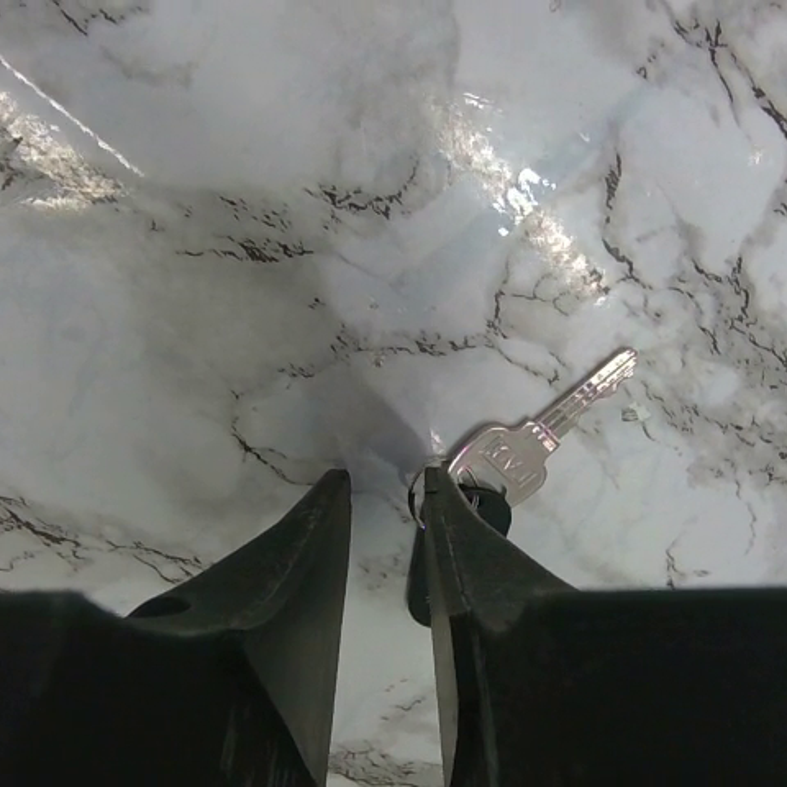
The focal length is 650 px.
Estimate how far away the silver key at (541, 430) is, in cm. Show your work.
True span ~ 4.9 cm
Edge pixels: (476, 484), (635, 354)
Span in the image = sqrt((635 - 476)**2 + (484 - 354)**2) = 205 px
Depth = focal length * true span / span in the image = 650 * 4.9 / 205 = 15.5 cm
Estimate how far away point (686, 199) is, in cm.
13.5
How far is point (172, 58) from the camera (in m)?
0.107
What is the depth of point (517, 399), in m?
0.151
